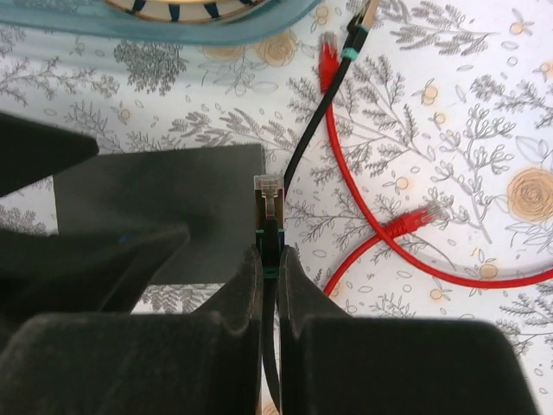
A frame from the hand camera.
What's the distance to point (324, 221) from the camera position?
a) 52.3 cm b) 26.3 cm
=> b) 26.3 cm
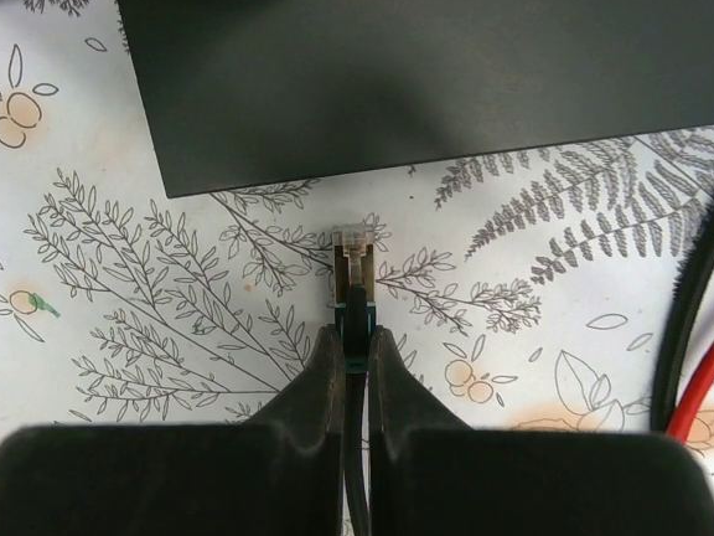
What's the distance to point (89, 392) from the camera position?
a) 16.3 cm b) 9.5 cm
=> a) 16.3 cm
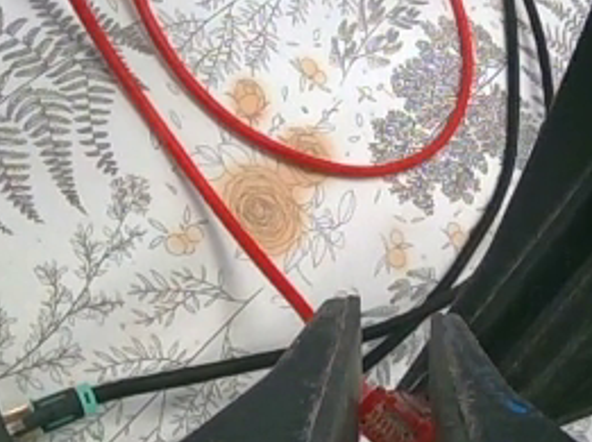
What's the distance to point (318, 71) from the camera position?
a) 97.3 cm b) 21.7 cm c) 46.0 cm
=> c) 46.0 cm
